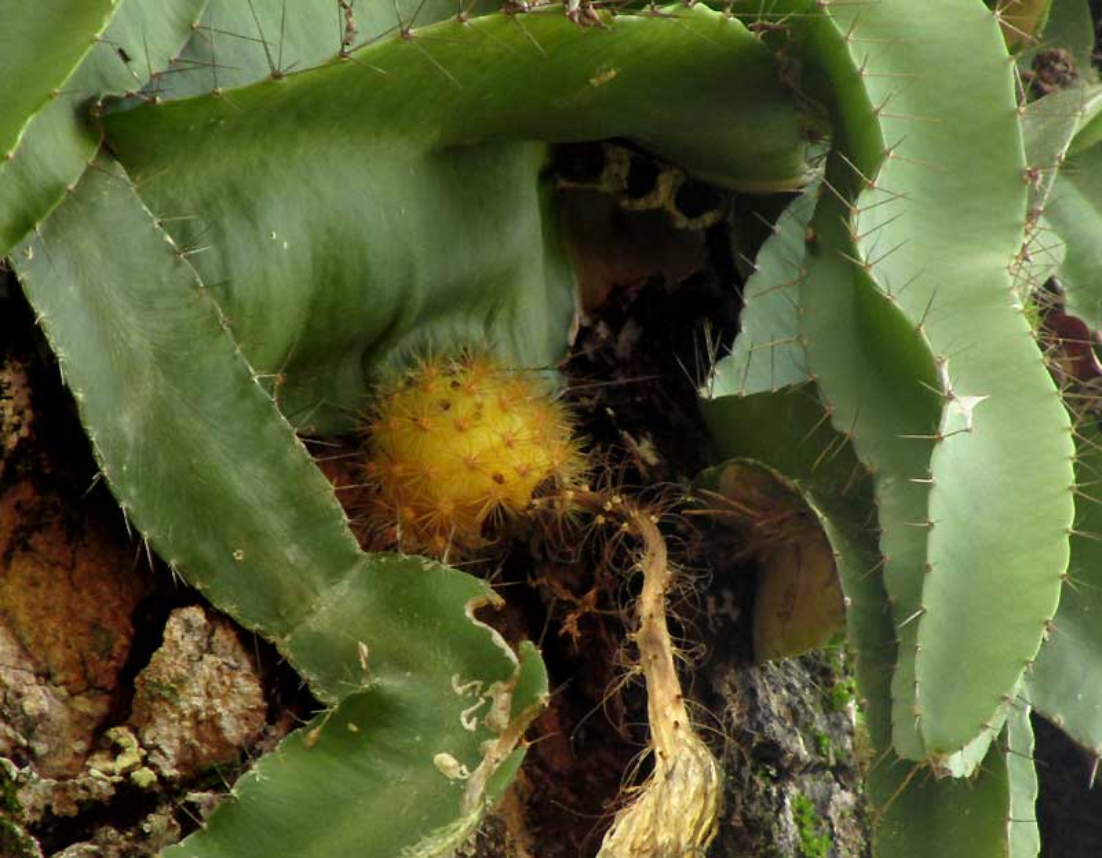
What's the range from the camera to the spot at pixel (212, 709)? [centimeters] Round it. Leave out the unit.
51
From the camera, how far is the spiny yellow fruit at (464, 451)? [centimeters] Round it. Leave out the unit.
55
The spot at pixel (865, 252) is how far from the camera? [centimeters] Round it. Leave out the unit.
54
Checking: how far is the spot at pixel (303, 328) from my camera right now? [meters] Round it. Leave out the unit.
0.54
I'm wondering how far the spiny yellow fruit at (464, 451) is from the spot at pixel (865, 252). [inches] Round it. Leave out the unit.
5
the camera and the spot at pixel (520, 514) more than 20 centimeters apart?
Yes.
